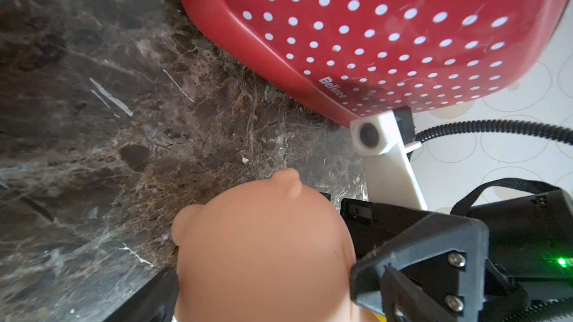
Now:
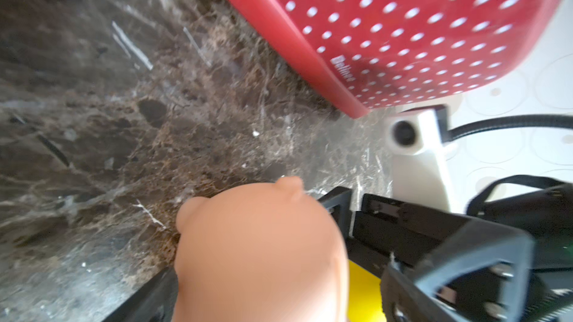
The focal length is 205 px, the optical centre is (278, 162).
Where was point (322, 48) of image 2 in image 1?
[308, 71]
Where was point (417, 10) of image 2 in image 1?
[398, 34]
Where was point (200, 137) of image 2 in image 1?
[185, 173]
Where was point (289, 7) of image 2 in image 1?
[267, 38]
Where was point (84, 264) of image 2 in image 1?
[72, 311]
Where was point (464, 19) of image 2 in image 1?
[451, 39]
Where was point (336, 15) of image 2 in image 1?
[316, 43]
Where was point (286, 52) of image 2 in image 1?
[272, 76]
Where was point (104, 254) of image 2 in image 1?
[92, 299]
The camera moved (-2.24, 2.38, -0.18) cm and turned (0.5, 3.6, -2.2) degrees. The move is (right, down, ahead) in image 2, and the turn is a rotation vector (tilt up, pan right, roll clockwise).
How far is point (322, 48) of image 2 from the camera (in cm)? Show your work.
In image 1: (308, 71)
Lens distortion: small, but non-square pixels can throw off triangulation
Estimated depth ≈ 18.7 cm
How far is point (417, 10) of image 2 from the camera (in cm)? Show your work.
In image 1: (398, 34)
Lens distortion: small, but non-square pixels can throw off triangulation
Estimated depth ≈ 14.0 cm
